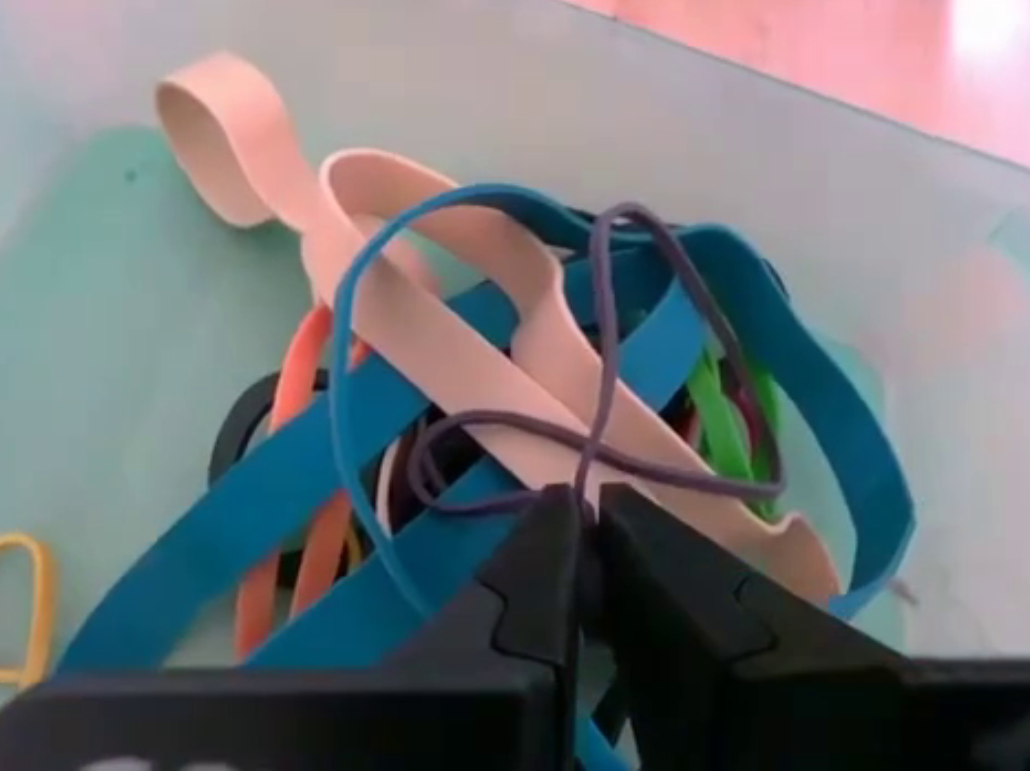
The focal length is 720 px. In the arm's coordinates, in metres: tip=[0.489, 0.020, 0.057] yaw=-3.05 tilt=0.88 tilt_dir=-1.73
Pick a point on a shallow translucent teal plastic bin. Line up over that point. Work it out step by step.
Shallow translucent teal plastic bin: pixel (47, 317)
Spot straight below the gripper: (491, 584)
Gap right in the picture ≈ -0.102 m
Gap up in the picture ≈ 0.052 m
Picture right, in the arm's axes = (cos(yaw), sin(yaw)) = (cos(-3.05), sin(-3.05)) = (-0.996, -0.091)
Picture up, in the arm's axes = (-sin(yaw), cos(yaw)) = (0.091, -0.996)
Move = gap right × picture right + gap up × picture up = -0.102 × (-0.996, -0.091) + 0.052 × (0.091, -0.996) = (0.106, -0.043) m
Target = tip + move = (0.489, 0.020) + (0.106, -0.043) = (0.595, -0.023) m
Length of the move = √(0.106² + (-0.043)²) = 0.114 m
Lined up already (within 0.02 m)? 0.114 ≥ 0.02, so no
